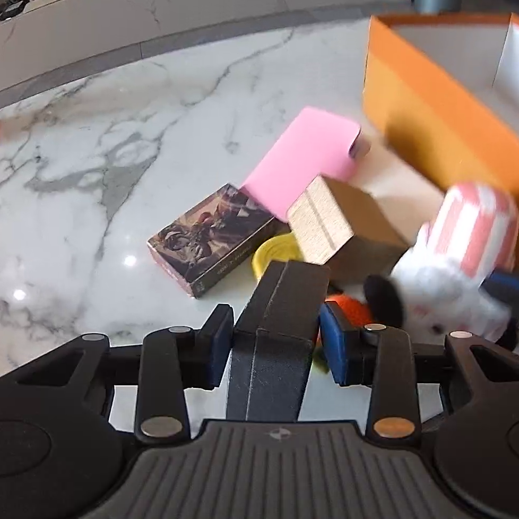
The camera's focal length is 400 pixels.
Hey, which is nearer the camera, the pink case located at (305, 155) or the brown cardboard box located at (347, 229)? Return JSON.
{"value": "brown cardboard box"}

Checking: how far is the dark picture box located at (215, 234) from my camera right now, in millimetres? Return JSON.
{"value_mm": 301}

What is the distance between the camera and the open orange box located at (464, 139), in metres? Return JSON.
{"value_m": 0.276}

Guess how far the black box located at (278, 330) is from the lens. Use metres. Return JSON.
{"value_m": 0.127}

